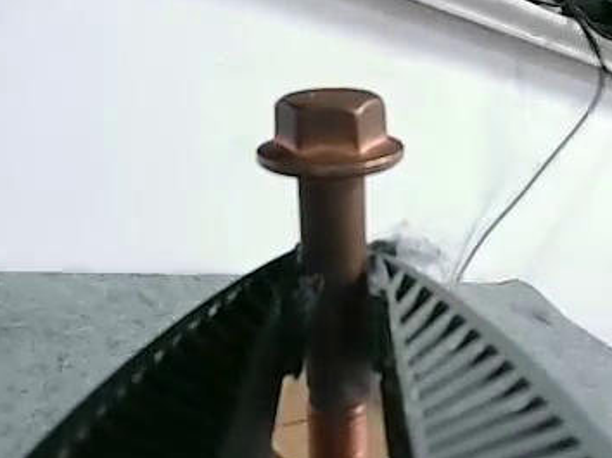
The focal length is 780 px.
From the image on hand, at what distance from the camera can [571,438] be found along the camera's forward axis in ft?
0.275

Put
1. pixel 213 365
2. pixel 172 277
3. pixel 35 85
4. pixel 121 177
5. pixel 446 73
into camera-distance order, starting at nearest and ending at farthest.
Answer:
1. pixel 213 365
2. pixel 35 85
3. pixel 121 177
4. pixel 172 277
5. pixel 446 73

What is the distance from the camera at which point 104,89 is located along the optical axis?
49.3 centimetres

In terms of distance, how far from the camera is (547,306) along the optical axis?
891mm

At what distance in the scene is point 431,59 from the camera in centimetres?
65.3

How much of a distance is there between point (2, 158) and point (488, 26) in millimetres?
421

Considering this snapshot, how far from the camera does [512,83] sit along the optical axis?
728mm

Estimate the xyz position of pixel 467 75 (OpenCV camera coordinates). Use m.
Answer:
(0.145, -0.138, 0.687)

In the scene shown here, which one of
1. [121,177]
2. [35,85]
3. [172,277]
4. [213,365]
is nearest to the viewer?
[213,365]

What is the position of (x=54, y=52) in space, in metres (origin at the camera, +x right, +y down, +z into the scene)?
(-0.150, -0.105, 0.465)

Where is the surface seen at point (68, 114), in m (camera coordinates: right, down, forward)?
(-0.147, -0.071, 0.486)

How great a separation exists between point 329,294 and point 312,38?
47.9 centimetres

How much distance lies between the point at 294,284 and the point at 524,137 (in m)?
0.694

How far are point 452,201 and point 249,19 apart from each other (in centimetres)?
29.8

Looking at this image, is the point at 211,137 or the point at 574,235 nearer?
the point at 211,137

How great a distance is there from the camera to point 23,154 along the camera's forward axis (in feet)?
1.572

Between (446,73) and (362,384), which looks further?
(446,73)

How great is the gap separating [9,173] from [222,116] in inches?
5.82

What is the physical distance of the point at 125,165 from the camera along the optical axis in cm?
52.3

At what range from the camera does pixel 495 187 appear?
0.773 meters

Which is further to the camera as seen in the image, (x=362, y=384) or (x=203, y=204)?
(x=203, y=204)

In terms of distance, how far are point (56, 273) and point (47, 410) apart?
157mm

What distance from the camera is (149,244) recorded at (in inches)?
22.02
